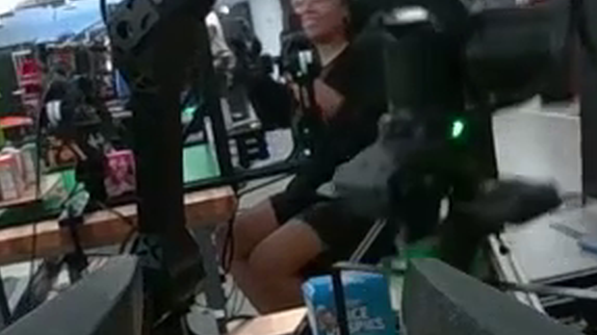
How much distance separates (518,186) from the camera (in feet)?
1.632

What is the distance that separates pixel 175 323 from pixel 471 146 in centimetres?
36.7

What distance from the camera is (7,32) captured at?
466.7 cm

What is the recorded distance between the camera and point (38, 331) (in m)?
0.073

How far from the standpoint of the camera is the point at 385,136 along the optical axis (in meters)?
0.530

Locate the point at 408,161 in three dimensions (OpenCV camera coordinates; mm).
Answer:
(79, -4, 505)

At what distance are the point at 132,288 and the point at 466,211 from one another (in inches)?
17.46

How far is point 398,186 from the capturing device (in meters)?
0.497

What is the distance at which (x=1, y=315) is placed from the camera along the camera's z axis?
169.9cm

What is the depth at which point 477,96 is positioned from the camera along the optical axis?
50.7cm

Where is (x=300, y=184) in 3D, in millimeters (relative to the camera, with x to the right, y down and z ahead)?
(0, 50, 2023)

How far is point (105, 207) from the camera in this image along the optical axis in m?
1.736

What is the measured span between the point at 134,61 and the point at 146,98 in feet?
0.125

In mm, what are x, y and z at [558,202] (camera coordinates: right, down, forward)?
(182, 25, 500)

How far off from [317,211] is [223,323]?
3.602 feet

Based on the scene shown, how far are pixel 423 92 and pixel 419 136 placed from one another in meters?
0.032

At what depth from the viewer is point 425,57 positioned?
500 mm
